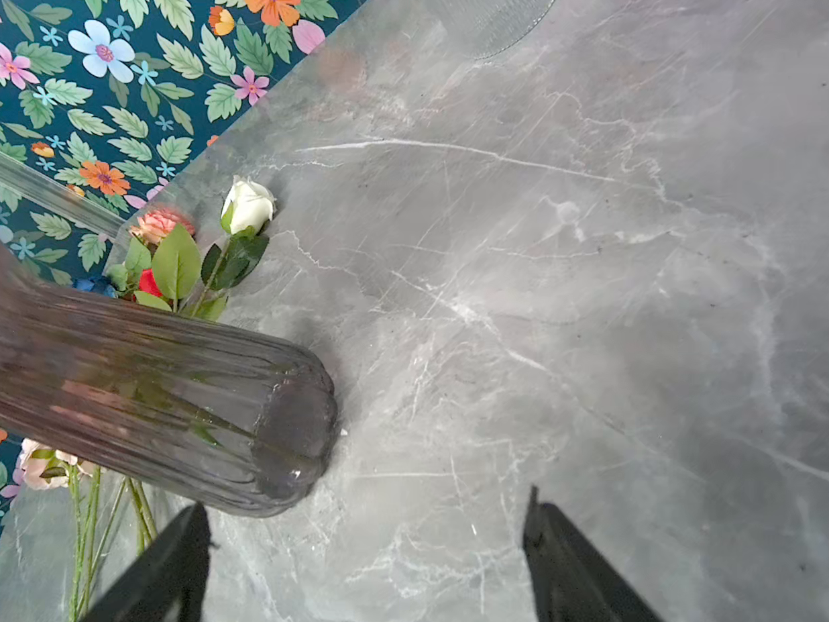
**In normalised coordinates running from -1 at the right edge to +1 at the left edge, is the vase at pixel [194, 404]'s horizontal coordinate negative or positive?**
Positive

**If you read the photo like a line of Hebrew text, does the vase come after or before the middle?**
After

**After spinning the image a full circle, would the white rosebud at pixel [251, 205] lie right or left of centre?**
Left

